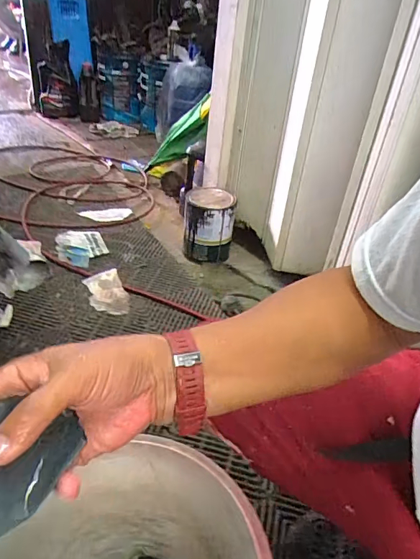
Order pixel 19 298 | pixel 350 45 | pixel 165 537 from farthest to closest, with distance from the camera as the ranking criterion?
pixel 19 298
pixel 350 45
pixel 165 537

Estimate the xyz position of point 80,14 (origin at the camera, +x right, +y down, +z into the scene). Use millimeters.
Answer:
(-685, -1406, 2272)

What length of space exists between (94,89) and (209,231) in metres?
1.539

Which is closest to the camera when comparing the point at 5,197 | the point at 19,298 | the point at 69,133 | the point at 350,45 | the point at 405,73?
the point at 405,73

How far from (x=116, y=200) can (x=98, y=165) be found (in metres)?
0.367

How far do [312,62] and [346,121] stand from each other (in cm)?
17.7

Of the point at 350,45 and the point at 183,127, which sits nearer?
the point at 350,45

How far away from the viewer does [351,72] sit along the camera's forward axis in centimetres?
103.6

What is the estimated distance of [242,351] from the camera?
1.143ft

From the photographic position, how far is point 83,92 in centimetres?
239.7

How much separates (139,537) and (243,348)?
1.500 feet

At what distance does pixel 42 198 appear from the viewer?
63.06 inches

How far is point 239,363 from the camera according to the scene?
1.134 ft

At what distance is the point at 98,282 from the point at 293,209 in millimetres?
598

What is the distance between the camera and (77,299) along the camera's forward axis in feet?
3.855

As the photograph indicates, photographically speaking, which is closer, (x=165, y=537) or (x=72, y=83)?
(x=165, y=537)

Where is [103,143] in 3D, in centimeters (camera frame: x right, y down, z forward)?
(-55.2, -70.5, 221.3)

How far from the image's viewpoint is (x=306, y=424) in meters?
0.491

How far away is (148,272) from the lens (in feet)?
4.247

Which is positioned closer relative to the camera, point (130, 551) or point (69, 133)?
point (130, 551)

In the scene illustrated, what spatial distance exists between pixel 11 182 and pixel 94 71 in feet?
3.542

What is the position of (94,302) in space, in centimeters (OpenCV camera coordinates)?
(-31.5, 6.2, 116.9)

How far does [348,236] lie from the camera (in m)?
1.029
